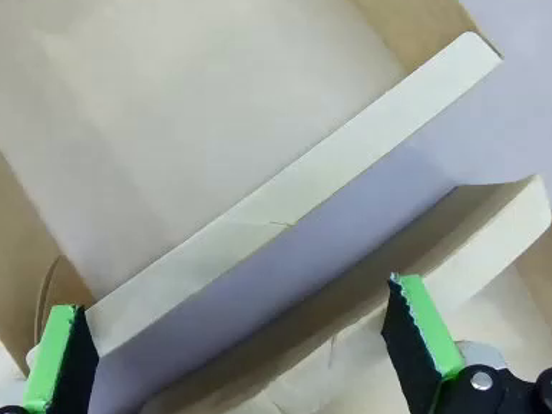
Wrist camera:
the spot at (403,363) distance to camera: 127 millimeters
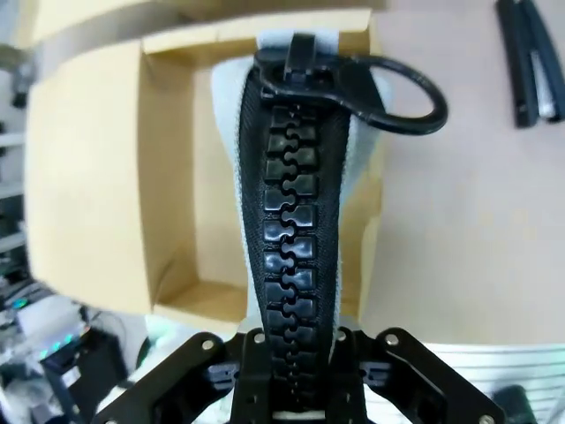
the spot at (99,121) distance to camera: 240 millimeters
